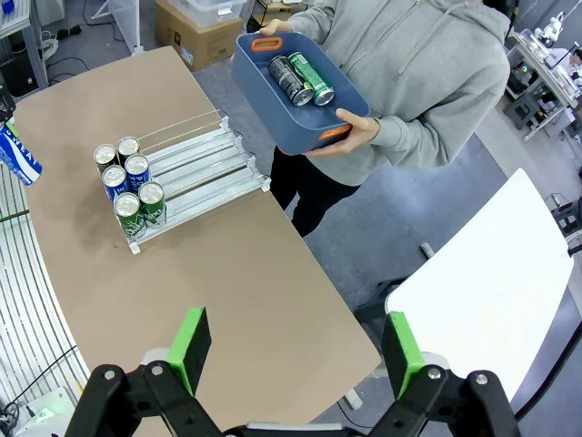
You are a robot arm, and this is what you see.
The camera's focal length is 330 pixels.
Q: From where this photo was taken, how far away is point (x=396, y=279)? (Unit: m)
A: 1.763 m
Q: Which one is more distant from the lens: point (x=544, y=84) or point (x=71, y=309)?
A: point (x=544, y=84)
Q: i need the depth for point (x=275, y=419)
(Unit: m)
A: 0.628 m
